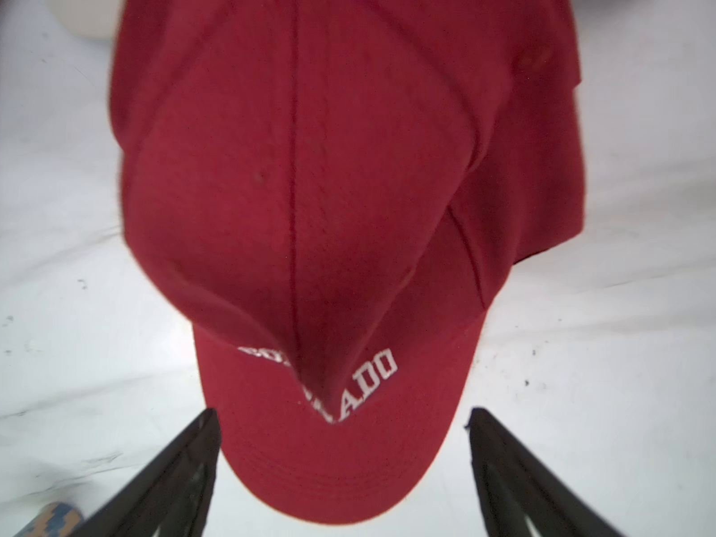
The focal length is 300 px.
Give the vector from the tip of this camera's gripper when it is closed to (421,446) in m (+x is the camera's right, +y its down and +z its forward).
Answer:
(0.040, 0.048, 0.082)

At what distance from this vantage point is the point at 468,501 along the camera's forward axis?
201 mm

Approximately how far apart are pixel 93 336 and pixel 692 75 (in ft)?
1.25

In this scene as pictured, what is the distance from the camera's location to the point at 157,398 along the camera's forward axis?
20.3 cm

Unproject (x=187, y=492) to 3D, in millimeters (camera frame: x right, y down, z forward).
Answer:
(-46, 56, 80)

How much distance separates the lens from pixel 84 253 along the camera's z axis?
0.19 meters

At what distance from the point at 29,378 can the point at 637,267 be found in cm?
40.0

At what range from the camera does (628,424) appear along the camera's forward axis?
189 millimetres

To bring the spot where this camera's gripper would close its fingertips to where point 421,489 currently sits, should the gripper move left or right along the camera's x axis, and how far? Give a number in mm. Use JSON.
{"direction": "right", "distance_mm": 45}

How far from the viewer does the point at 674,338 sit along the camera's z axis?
0.18 m

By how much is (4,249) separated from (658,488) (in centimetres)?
44.2

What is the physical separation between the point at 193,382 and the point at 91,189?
0.14 m

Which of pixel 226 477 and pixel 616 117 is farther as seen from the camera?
pixel 226 477

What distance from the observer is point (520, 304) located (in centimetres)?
18.2

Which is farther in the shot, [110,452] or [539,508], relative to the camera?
[110,452]

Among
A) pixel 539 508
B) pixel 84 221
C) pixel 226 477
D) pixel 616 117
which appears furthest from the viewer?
pixel 226 477

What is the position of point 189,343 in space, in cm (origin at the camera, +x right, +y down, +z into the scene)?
(-11.2, 4.6, 19.6)

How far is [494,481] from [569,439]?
5.70 inches

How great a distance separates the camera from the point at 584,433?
7.51 inches

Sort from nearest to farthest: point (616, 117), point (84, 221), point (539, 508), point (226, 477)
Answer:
point (539, 508) < point (616, 117) < point (84, 221) < point (226, 477)

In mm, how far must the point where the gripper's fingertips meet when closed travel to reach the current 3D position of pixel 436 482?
142

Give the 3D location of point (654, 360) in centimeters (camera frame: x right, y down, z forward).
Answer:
(16.9, 4.8, 18.3)

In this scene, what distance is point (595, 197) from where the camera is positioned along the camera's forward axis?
17.1 centimetres

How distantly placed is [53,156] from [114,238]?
62 millimetres

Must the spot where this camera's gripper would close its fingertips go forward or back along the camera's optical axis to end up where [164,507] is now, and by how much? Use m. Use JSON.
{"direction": "back", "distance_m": 0.029}

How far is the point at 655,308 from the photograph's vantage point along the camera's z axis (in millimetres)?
178
